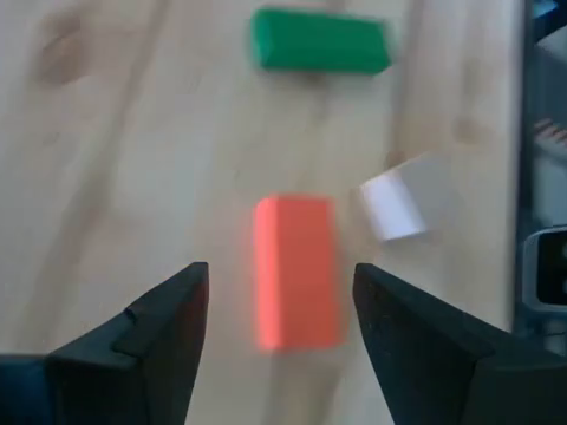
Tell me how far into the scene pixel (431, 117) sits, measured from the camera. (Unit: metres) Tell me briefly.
In camera coordinates, pixel (431, 117) has a depth of 0.228 m.
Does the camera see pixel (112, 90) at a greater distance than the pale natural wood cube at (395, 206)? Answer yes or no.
no
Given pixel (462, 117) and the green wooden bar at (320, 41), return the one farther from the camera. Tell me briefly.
Of pixel (462, 117) and the green wooden bar at (320, 41), the camera is farther from pixel (462, 117).
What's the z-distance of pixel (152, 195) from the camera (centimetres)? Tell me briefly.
Pixel (152, 195) is at a depth of 15.0 cm.
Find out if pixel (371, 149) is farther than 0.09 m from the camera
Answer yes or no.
yes
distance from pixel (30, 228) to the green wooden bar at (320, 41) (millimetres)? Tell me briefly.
The green wooden bar at (320, 41) lies at a distance from pixel (30, 228) of about 151 mm.
